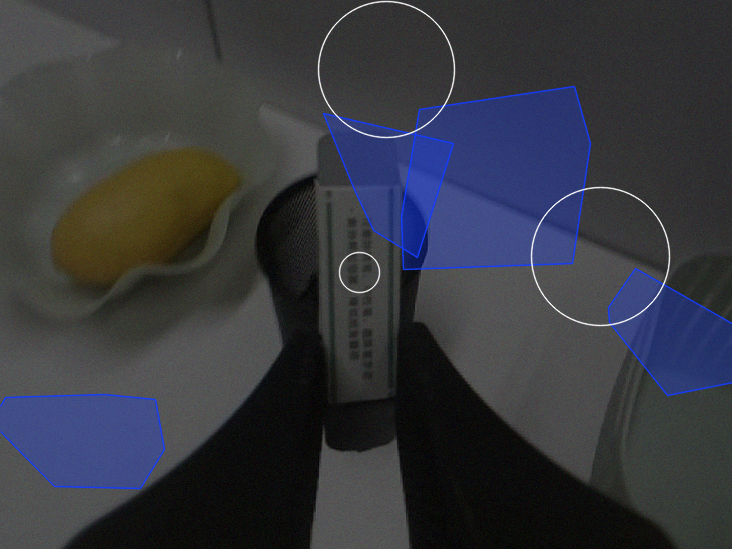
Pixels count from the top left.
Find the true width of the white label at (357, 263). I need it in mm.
Maybe 15 mm.
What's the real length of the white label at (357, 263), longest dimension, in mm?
Around 41 mm long.
